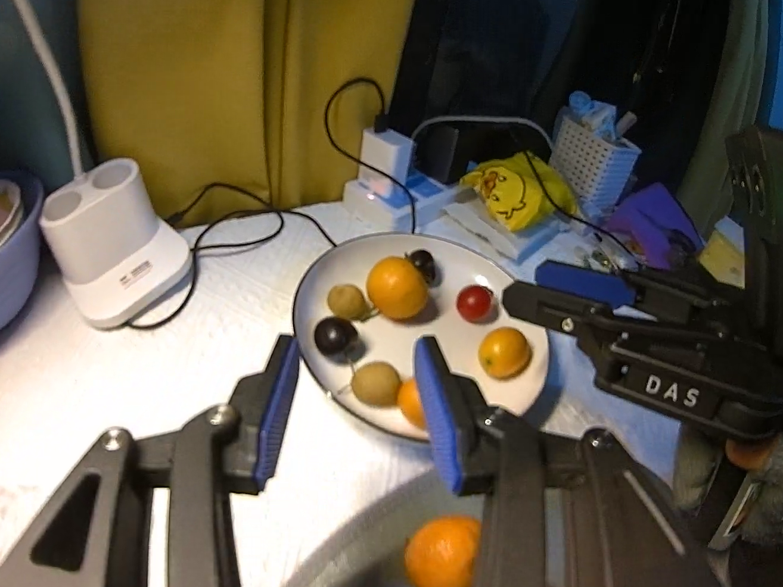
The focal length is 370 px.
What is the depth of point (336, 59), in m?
0.271
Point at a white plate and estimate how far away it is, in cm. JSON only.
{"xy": [387, 340], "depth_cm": 24.2}
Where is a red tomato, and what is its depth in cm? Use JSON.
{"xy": [474, 302], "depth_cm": 25.2}
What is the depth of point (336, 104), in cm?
30.0
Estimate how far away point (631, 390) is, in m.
0.087
